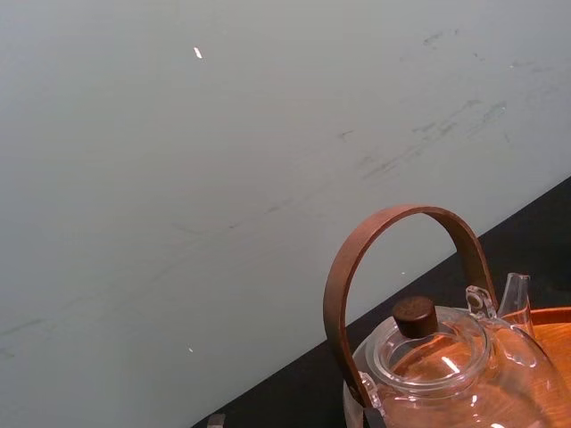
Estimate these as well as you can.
Q1. How far from the camera would you say point [337, 26] is?
A1. 15.7 inches

Q2. Point [59, 64] — depth?
A2. 13.3 inches

Q3. Point [254, 92] — depth?
A3. 15.3 inches

Q4. Need to know if point [420, 196] is further from the camera than point [200, 250]. Write 1 for yes and 0 for no.
A4. 1

Q5. At what distance from the camera does point [179, 46] appear?
A5. 14.2 inches

